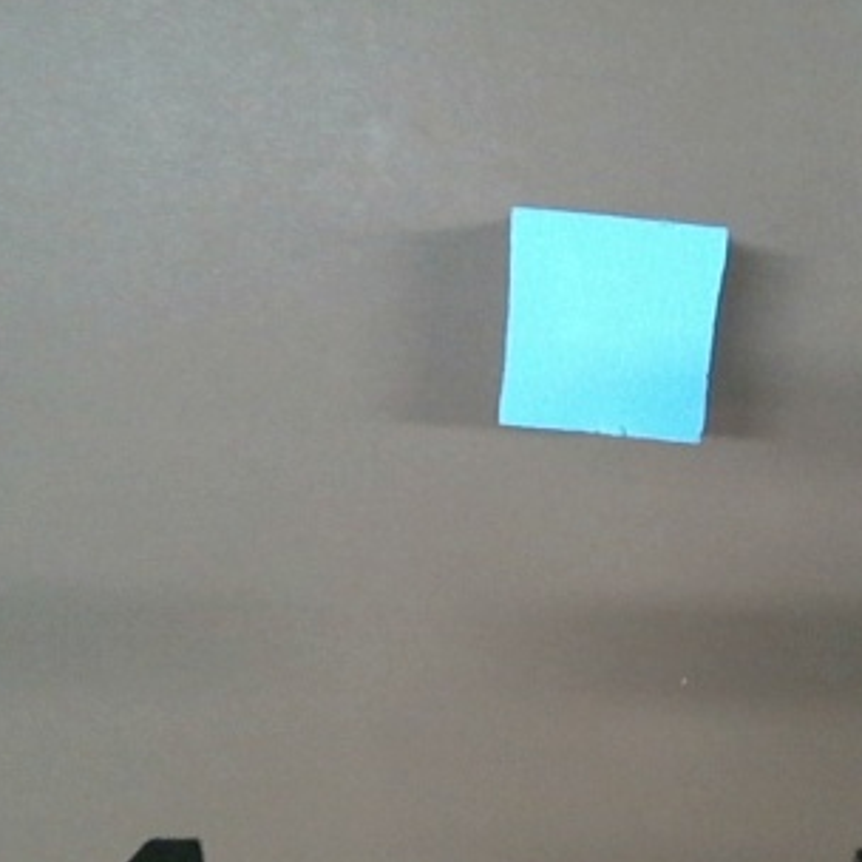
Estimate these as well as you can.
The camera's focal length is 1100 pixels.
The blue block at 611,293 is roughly 2.3 inches across.
